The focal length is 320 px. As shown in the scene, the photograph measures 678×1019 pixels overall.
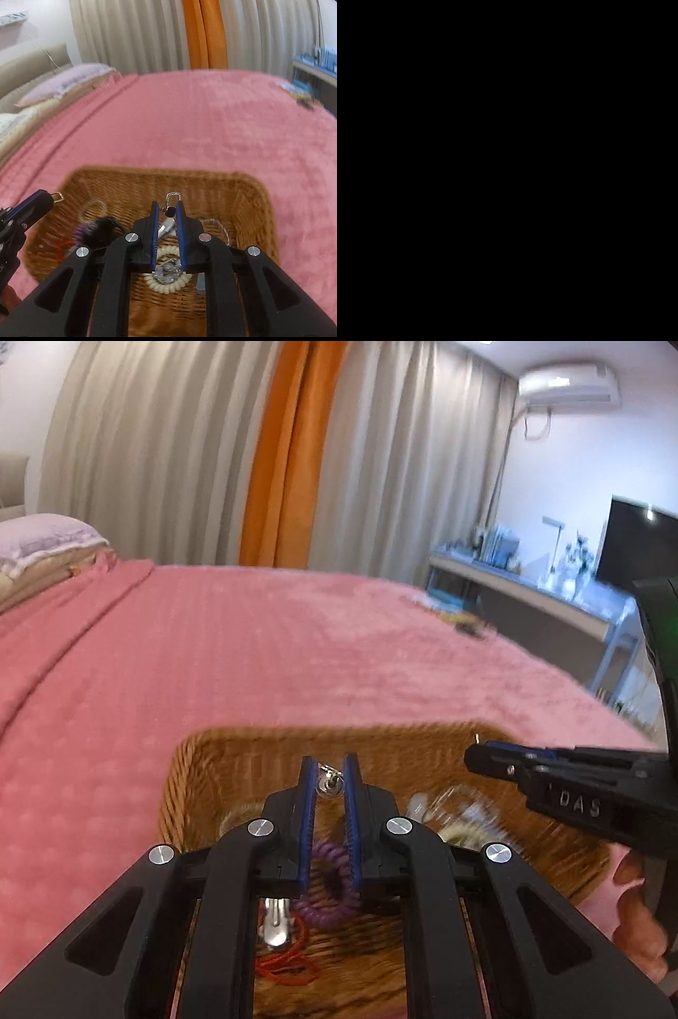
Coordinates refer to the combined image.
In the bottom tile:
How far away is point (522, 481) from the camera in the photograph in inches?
68.87

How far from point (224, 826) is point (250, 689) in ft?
0.70

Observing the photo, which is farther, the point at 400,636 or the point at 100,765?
the point at 400,636

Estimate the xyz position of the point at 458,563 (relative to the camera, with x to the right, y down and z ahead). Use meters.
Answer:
(0.751, -0.731, 1.827)

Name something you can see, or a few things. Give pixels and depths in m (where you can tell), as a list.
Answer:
- purple coil hair tie [329,884]
- small silver earring [330,783]: 0.121 m
- silver hair clip [273,920]
- brown wicker basket [227,758]: 0.213 m

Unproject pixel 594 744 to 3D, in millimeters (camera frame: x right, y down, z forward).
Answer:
(431, 105, 408)

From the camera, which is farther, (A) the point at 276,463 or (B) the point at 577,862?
(A) the point at 276,463

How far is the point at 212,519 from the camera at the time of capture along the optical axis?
1540 millimetres

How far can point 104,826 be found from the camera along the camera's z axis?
17.2 cm

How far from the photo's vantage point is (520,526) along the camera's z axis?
1.87m

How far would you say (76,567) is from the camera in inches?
27.79

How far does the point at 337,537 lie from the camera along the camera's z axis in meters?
1.85

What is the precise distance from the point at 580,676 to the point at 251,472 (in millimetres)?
2096

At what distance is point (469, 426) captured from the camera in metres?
1.69

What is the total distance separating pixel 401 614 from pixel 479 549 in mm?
1665

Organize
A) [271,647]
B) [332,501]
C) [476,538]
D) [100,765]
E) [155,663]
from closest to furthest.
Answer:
[100,765], [155,663], [271,647], [332,501], [476,538]

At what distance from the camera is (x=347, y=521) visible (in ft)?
6.03

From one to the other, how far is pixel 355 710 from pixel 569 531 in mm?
2058
